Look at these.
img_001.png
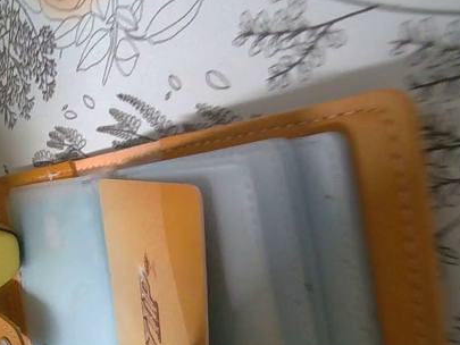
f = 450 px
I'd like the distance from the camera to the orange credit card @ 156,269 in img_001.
4.2 inches.
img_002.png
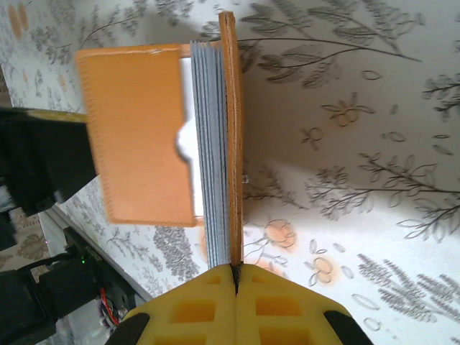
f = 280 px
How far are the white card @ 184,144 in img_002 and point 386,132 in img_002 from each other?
3.3 inches.
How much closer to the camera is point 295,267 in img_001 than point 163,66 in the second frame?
1.2 inches.
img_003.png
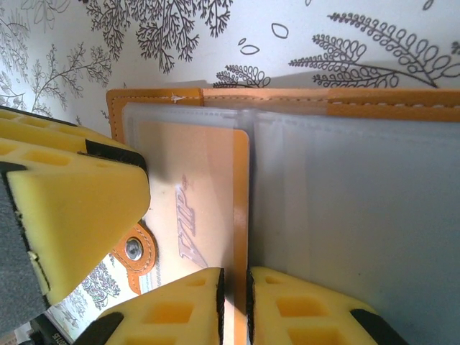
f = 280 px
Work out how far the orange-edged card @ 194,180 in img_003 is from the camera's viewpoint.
3.7 inches.
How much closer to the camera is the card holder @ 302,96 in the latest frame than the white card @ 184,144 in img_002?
2.5 inches.
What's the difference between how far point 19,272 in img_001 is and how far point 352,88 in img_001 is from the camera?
2.8 inches.
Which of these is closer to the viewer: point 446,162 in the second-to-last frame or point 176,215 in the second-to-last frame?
Point 446,162 in the second-to-last frame.
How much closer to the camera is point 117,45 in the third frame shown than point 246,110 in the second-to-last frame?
1.0 inches.
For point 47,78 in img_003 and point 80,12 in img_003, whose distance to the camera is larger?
Point 47,78 in img_003.
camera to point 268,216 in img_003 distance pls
3.1 inches.
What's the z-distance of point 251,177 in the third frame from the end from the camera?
3.6 inches.
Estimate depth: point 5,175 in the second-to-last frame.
6.1 inches.
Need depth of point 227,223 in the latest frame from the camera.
3.5 inches.
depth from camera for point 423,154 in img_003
2.1 inches.
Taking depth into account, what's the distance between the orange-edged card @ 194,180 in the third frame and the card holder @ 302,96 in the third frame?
1.8 inches.
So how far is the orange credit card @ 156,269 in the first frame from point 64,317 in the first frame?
2.3 inches.
